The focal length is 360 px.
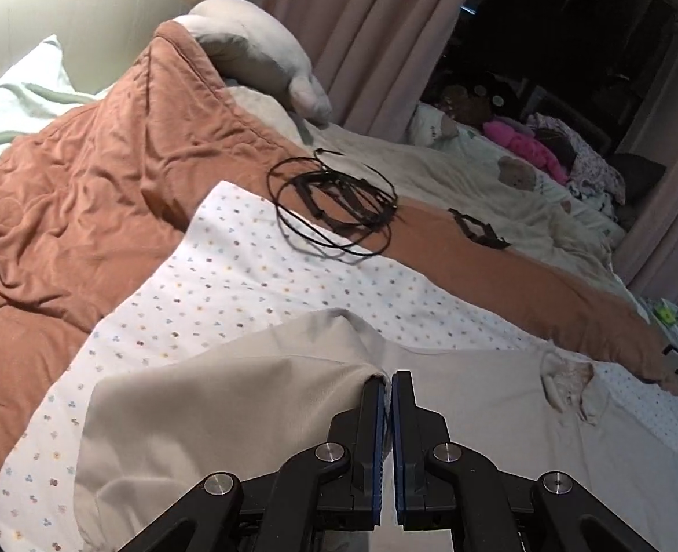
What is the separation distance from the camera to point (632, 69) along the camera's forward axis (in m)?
1.12

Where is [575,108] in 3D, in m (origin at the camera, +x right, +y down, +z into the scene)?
(1.577, -1.189, 1.849)

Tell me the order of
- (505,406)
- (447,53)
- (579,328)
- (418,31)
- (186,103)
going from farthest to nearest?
(447,53), (418,31), (579,328), (186,103), (505,406)

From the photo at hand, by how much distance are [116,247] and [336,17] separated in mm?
1134

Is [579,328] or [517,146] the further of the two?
[517,146]

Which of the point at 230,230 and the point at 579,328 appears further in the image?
the point at 579,328

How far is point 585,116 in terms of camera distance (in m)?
1.86

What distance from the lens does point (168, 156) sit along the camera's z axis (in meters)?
0.47

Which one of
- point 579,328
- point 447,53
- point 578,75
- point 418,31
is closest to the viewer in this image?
point 579,328

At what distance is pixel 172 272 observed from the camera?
429 millimetres

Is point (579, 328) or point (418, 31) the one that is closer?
point (579, 328)

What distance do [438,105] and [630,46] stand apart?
1136mm

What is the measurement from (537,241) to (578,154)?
0.94m

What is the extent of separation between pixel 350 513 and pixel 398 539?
0.854 feet

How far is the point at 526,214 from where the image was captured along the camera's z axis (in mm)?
998

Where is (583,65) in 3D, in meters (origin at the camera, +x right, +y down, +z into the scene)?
(1.197, -1.102, 1.254)

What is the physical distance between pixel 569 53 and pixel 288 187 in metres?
1.75

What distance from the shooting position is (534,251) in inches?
31.71

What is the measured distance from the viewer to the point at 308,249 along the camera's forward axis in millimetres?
517

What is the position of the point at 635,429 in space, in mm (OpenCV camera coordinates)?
(560, 296, 456)

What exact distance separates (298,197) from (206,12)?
47.1 centimetres

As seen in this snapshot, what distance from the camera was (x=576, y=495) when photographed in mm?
54

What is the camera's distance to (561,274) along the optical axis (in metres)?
0.69
